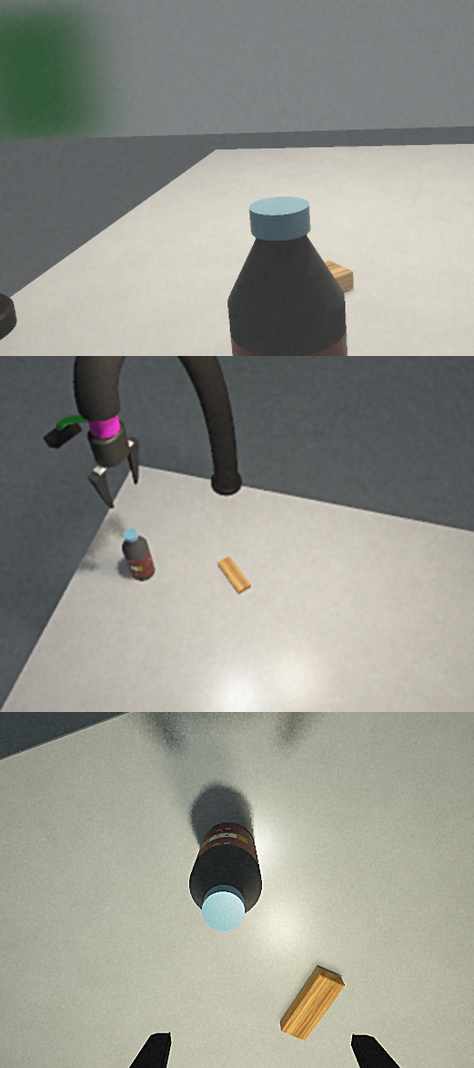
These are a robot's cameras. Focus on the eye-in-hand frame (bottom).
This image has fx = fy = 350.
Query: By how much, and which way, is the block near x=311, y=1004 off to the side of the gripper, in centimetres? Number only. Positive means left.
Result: -9.2
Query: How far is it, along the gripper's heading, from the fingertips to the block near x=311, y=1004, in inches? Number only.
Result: 10.0
